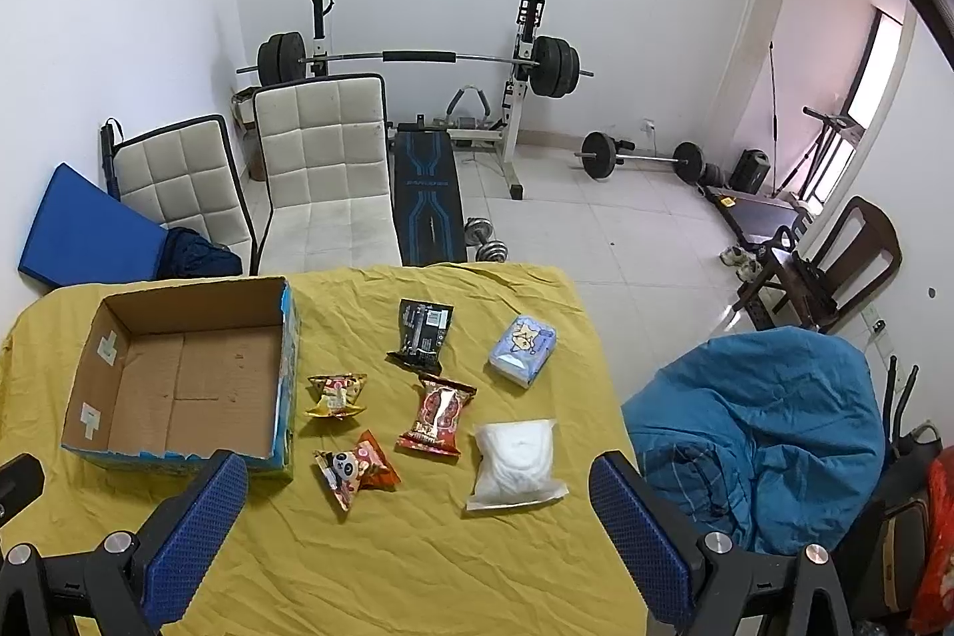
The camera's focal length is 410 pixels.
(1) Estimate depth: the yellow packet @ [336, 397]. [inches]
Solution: About 20.7 inches from the camera.
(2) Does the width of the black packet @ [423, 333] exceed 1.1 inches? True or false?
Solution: True
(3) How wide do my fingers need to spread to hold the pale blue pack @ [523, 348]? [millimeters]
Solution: Something like 74 millimeters.
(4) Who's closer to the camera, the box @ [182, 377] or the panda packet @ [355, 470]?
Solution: The panda packet sits closer.
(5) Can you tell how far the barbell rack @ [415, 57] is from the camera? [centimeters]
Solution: 156.4 centimeters or so.
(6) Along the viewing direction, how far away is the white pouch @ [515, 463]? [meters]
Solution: The camera is 0.463 meters from the white pouch @ [515, 463].
